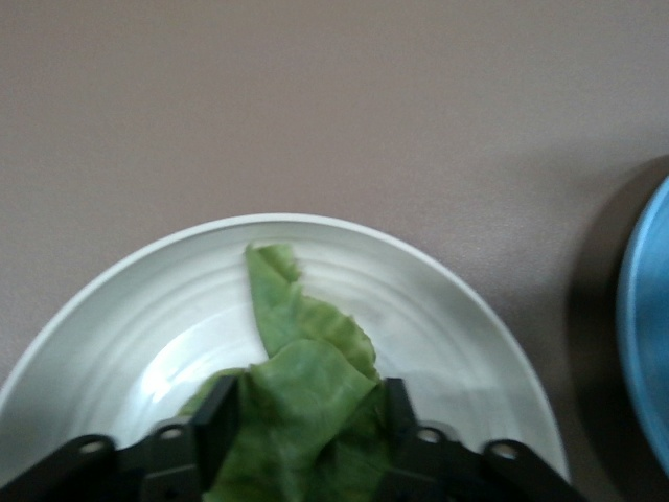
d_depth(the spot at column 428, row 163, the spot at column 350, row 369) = 4.7 cm
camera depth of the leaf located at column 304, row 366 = 13.6 cm
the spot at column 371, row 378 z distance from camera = 14.2 cm
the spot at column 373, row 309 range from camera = 15.9 cm
